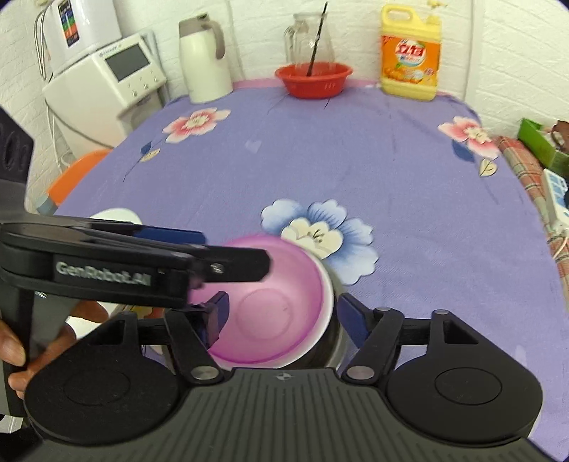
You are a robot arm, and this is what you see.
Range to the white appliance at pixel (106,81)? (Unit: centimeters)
54.0 centimeters
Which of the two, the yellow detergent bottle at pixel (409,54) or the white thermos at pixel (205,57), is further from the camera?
the white thermos
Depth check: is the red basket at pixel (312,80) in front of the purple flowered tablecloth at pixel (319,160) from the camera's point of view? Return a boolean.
false
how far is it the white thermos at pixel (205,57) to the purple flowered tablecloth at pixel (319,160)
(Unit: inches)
18.9 inches
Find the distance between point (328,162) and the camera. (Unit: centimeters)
37.5 centimeters
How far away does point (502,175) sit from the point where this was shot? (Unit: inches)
12.2 inches
